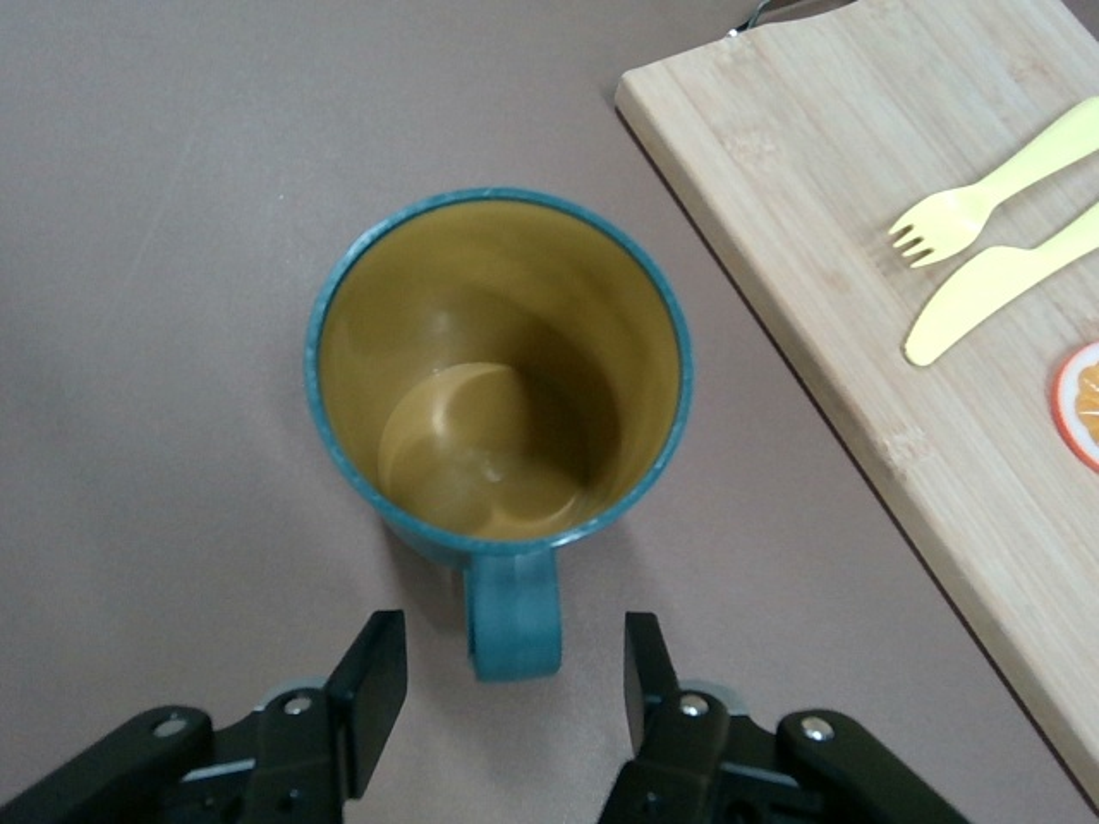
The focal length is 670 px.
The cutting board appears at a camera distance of 27.8 centimeters.
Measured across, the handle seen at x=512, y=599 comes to 2.0 centimeters.
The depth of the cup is 22.6 centimeters.
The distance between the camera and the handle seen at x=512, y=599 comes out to 13.5 centimeters.
